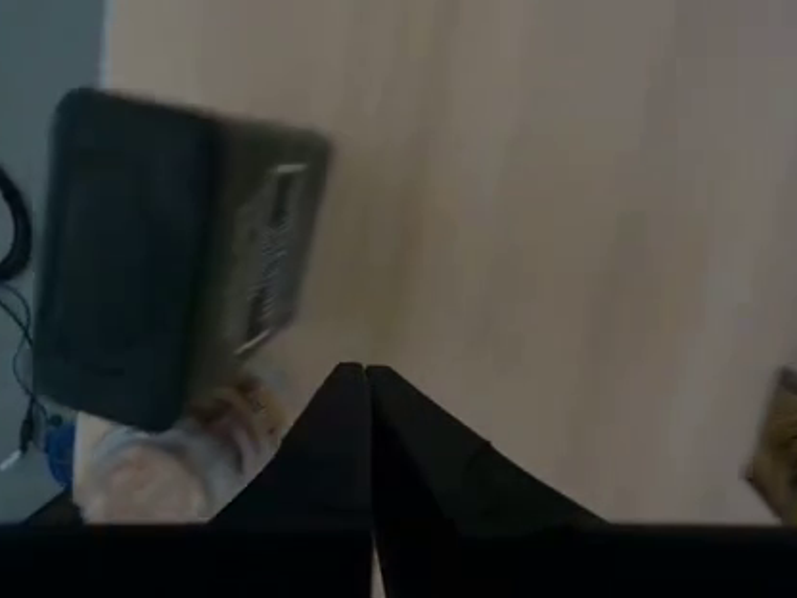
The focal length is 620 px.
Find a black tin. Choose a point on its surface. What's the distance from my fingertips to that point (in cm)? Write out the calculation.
Where the fingertips would meet: pixel (370, 393), depth ≈ 11.0 cm
Black tin: pixel (175, 250), depth ≈ 9.8 cm
Forward = object depth - fingertip depth = 9.8 - 11.0 = -1.2 cm
Right of the fingertips ≈ -3.2 cm
Down from the fingertips ≈ -2.5 cm
Straight-line distance = sqrt(forward^2 + right^2 + down^2) = sqrt((-1.2)^2 + (-3.2)^2 + (-2.5)^2) = 4.2 cm
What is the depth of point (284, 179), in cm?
13.1
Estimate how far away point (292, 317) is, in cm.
17.1
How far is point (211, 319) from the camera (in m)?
0.106
